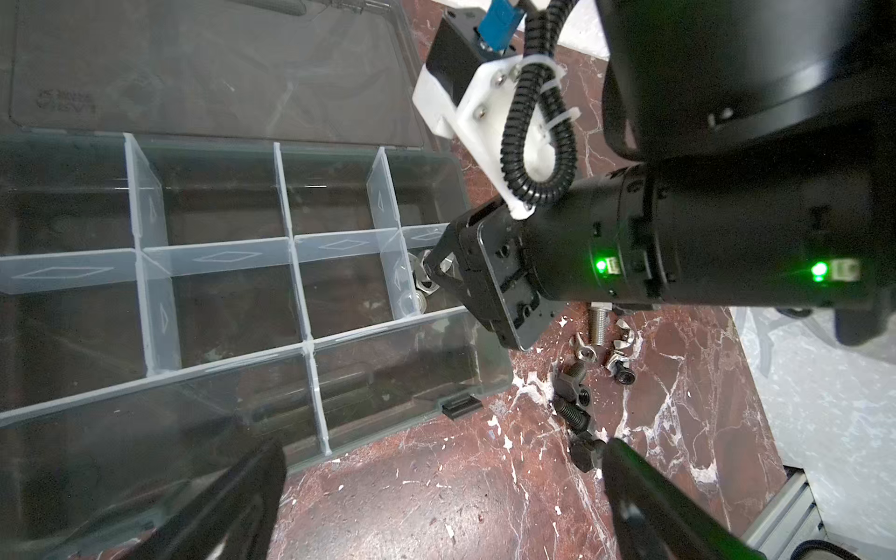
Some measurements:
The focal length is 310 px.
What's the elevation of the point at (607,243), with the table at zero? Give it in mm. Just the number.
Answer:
189
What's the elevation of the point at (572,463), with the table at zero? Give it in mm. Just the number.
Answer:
0
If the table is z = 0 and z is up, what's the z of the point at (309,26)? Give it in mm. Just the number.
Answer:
0
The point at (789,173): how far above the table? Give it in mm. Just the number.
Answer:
239
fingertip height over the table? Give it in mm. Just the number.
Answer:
172
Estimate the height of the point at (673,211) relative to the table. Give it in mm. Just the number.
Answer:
213
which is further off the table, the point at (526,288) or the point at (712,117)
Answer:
point at (712,117)
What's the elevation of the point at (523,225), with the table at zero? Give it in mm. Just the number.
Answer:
154
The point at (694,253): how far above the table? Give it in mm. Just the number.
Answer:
213
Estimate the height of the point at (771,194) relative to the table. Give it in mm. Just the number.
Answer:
235
